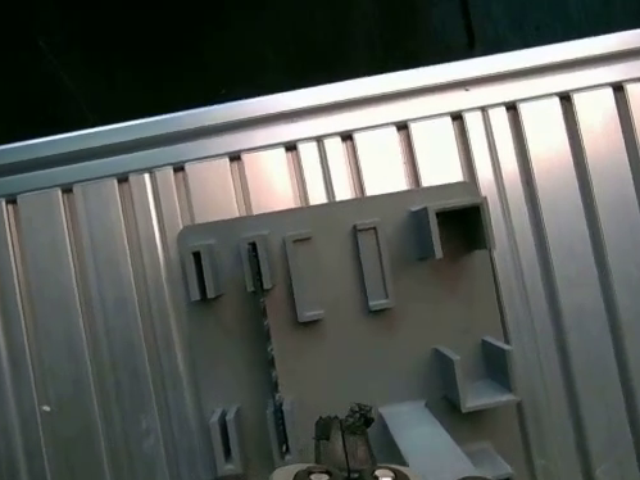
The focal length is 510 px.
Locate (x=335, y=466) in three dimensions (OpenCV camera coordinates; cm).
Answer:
(0.4, 5.9, 13.5)

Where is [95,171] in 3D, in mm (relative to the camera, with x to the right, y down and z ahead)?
(-156, -48, 346)

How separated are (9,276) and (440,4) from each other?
1.16 m

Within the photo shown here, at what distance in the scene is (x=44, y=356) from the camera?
0.34 m

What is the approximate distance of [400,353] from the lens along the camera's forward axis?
1.139 feet

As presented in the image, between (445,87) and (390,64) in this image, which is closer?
(445,87)

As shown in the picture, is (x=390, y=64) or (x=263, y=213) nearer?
(x=263, y=213)

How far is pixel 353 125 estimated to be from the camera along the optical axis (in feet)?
1.17

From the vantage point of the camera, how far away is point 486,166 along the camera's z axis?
358 mm

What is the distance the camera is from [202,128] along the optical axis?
0.35m

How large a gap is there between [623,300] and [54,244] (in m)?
0.40

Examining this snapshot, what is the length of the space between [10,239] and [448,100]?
321 mm

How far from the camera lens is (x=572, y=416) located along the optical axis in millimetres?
357

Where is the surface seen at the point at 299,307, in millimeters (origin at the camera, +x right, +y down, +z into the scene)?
(-13, 44, 334)

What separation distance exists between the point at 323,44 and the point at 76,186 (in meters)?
0.95

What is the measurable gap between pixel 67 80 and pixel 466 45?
3.097ft

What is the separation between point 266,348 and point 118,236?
0.13 metres

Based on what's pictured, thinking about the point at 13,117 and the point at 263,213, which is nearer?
the point at 263,213

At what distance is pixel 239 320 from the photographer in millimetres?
343

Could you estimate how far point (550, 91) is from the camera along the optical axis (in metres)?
0.36

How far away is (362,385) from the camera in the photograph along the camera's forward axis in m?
0.34
